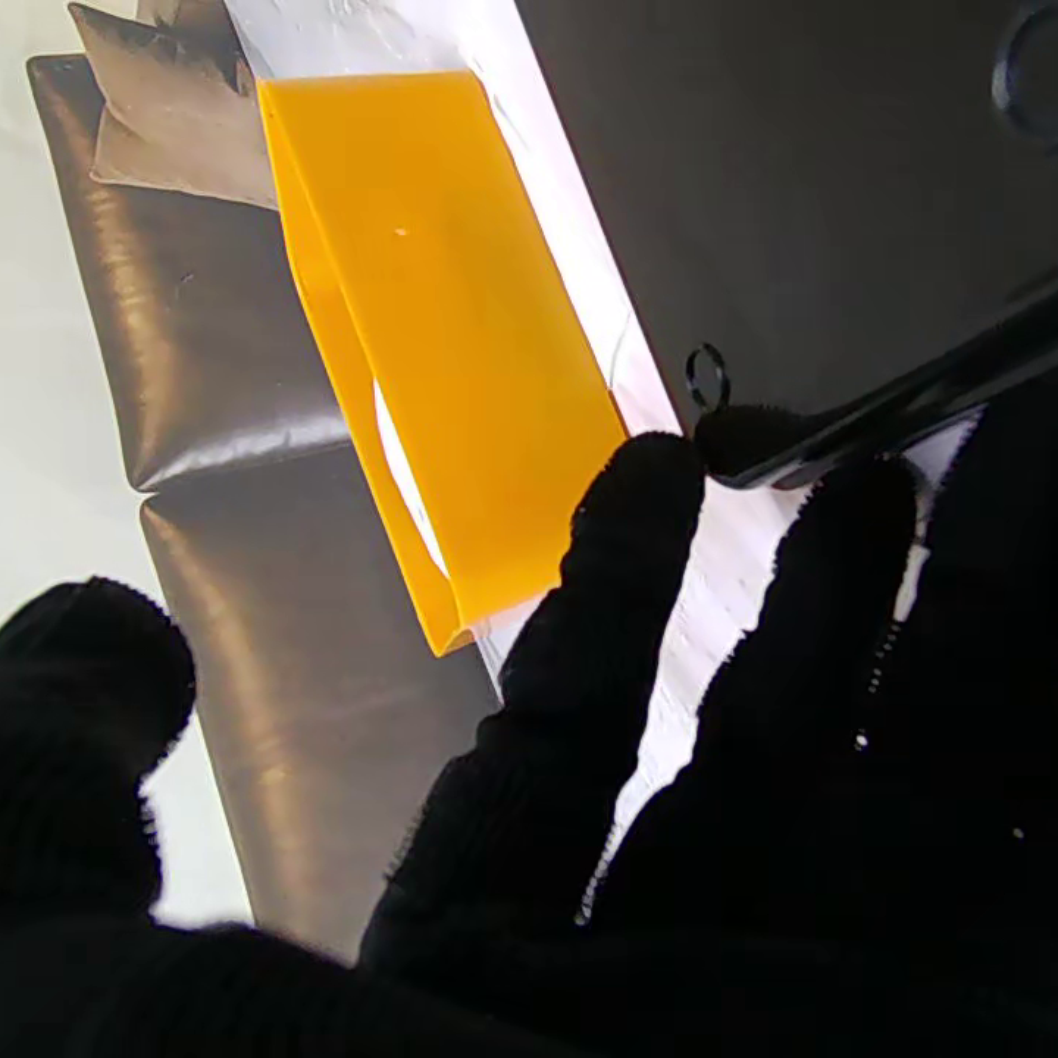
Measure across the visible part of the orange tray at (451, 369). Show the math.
Actual size: about 5.9 cm
Edges: (367, 362), (561, 280)
Size in the image = sqrt((561 - 367)^2 + (362 - 280)^2) = 211 px
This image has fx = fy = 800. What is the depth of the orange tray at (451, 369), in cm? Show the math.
Depth = focal length * actual size / size in the image = 800 * 5.9 / 211 = 22.4 cm
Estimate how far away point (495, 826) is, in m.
0.110
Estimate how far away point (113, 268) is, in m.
0.602
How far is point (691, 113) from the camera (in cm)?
15.1
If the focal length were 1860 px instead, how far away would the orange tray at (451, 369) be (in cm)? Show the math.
Depth = focal length * actual size / size in the image = 1860 * 5.9 / 211 = 52.0 cm
